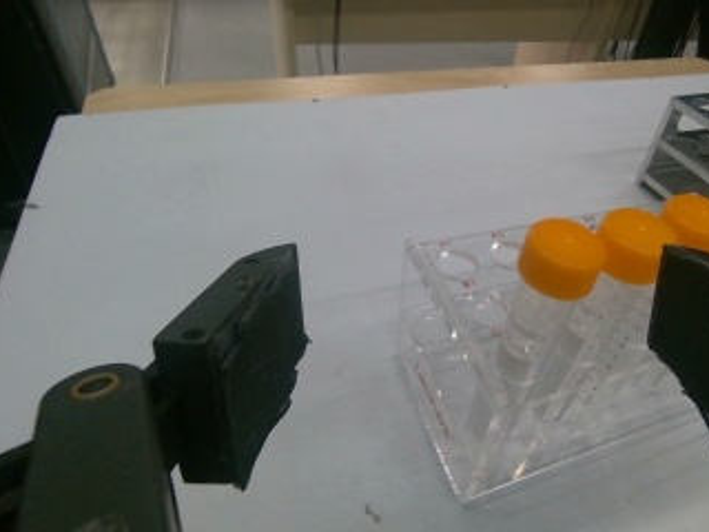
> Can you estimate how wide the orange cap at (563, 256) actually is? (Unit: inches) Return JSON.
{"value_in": 0.8}
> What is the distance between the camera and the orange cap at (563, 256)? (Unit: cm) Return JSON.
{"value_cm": 11.9}
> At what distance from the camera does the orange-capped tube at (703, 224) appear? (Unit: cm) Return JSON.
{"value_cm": 13.4}
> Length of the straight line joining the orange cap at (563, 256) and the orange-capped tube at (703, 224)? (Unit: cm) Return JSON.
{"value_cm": 4.7}
